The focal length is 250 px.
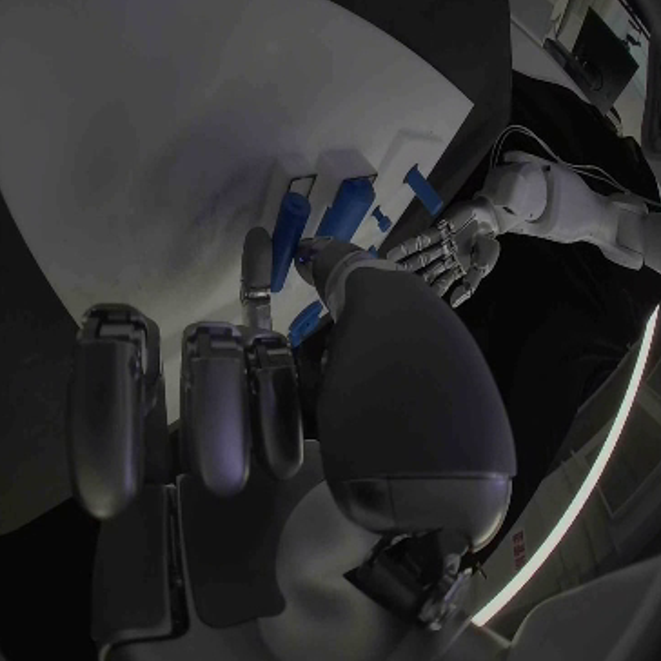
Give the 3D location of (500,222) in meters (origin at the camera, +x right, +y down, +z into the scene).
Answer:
(0.281, -0.132, 0.335)

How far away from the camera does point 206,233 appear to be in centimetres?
10.5

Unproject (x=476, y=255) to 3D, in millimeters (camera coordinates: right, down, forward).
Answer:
(224, -86, 332)

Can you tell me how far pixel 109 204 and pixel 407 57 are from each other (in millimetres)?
161

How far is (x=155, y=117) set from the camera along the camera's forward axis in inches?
1.98

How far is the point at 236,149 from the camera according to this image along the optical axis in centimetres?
8.4

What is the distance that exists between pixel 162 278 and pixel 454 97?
272 mm

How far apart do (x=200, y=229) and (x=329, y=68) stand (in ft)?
0.277

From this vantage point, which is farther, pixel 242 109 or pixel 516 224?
pixel 516 224

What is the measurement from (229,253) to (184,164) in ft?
0.204

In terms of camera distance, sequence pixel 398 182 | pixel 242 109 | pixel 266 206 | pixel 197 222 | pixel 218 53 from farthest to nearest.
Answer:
pixel 398 182 > pixel 266 206 > pixel 197 222 > pixel 242 109 > pixel 218 53

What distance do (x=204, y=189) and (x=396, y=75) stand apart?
0.121 m

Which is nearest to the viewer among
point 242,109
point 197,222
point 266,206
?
point 242,109

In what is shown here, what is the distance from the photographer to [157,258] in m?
0.091

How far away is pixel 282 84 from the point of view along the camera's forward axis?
0.244 ft

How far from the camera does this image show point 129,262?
8.0 centimetres

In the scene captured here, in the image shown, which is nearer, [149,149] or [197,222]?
[149,149]

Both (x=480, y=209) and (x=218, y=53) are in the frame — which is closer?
(x=218, y=53)

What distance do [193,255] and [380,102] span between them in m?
0.130

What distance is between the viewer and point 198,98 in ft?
0.187

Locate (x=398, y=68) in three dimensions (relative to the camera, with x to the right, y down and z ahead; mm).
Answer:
(44, -119, 107)

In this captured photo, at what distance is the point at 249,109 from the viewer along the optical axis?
0.074 metres

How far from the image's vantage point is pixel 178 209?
83 mm
